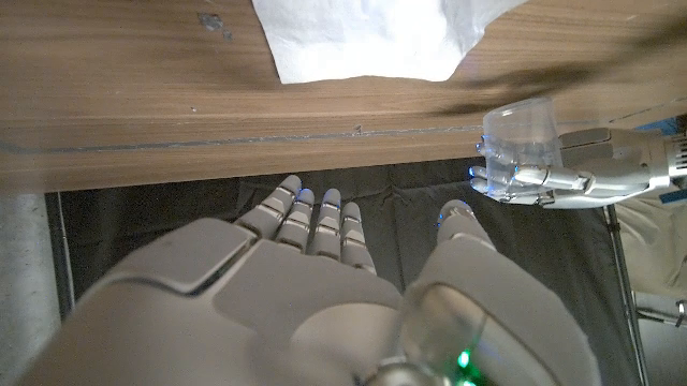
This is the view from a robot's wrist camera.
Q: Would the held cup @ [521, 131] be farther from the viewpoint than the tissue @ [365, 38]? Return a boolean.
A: True
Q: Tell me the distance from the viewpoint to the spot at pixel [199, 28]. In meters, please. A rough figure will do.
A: I'd say 0.15 meters.
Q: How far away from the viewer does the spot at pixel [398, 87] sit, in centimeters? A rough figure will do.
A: That's 25 centimeters.
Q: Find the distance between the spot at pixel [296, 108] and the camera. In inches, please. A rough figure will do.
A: That's 11 inches.
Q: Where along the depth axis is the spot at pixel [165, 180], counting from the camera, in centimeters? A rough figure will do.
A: Approximately 52 centimeters.
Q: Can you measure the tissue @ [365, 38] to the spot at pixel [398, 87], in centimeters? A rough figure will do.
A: The distance is about 9 centimeters.
